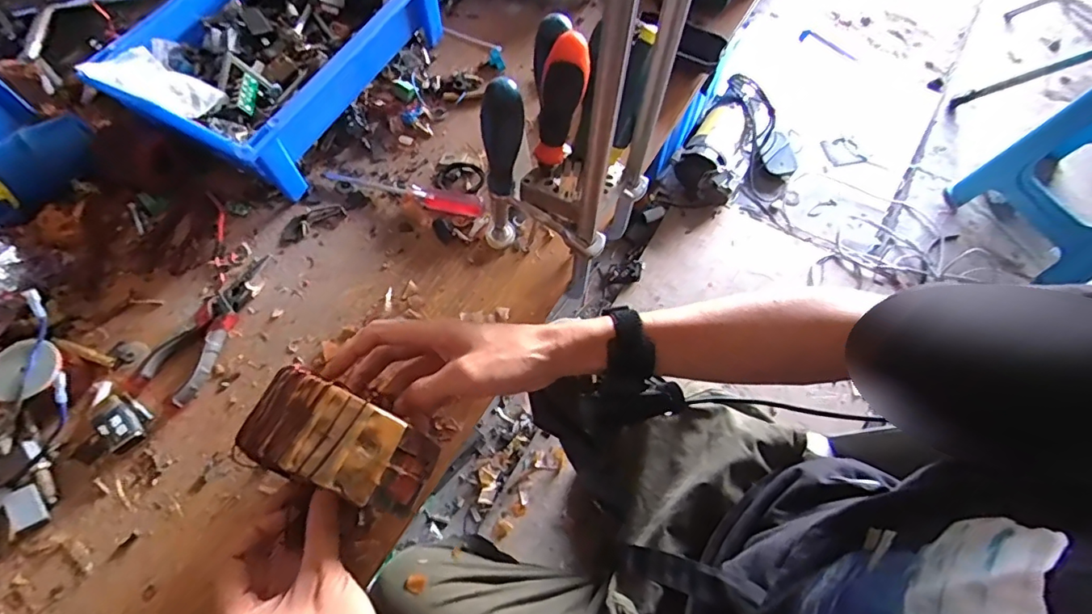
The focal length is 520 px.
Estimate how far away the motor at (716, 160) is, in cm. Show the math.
Edges: (747, 113), (687, 198)
Real size across the line of sight ≈ 27.8 cm
Size in pixels = √((747 - 687)² + (198 - 113)²) = 104 px
Depth = focal length · real size / size in pixels = 520 · 27.8 / 104 = 139.0 cm
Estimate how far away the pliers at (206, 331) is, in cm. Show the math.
Edges: (260, 258), (136, 395)
Real size across the line of sight ≈ 16.8 cm
Size in pixels = √((260 - 136)² + (395 - 258)²) = 185 px
Depth = focal length · real size / size in pixels = 520 · 16.8 / 185 = 47.2 cm
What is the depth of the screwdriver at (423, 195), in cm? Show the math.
Edges: (325, 178), (484, 207)
Real size across the line of sight ≈ 16.7 cm
Size in pixels = √((484 - 325)² + (207 - 178)²) = 162 px
Depth = focal length · real size / size in pixels = 520 · 16.7 / 162 = 53.6 cm
